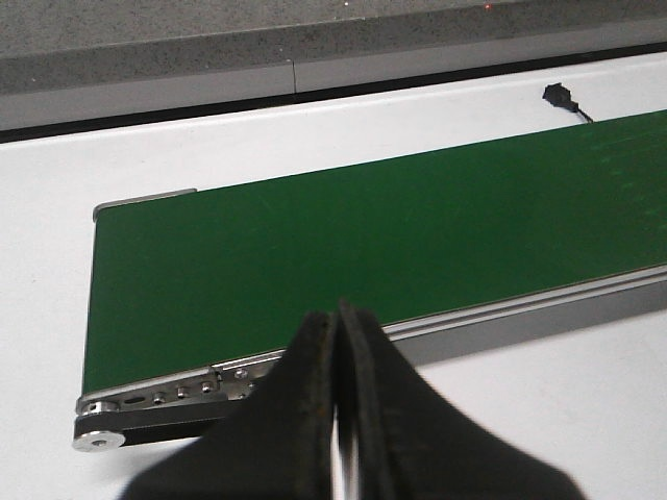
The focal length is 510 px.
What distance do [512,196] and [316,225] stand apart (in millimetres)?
154

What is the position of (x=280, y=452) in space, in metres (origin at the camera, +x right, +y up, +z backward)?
(-0.006, -0.027, -0.062)

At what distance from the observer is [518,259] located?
1.183ft

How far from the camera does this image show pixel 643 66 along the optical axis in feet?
2.071

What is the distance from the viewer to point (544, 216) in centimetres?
38.5

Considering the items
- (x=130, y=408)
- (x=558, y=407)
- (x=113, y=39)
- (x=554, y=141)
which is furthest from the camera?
(x=113, y=39)

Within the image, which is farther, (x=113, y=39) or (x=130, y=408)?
(x=113, y=39)

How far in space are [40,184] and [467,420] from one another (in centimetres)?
54.4

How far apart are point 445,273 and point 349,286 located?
67 mm

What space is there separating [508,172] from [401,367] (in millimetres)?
360

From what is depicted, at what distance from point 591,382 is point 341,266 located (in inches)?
7.97

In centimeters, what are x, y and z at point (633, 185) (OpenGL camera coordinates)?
(23.3, 3.2, -40.2)

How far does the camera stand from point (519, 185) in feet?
1.329

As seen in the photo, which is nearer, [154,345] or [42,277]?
[154,345]

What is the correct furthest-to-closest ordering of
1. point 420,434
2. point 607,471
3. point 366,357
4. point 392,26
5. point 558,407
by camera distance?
1. point 392,26
2. point 558,407
3. point 607,471
4. point 366,357
5. point 420,434

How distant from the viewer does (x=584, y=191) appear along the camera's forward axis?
400 millimetres

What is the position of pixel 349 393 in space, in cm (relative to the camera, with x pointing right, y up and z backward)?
(0.3, -3.2, -9.8)

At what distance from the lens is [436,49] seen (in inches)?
22.77

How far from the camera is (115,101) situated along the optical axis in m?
0.553

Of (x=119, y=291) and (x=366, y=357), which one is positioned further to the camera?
(x=119, y=291)

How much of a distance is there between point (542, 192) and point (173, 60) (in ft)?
1.236

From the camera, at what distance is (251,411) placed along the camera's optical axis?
73mm

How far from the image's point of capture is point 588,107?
580 mm
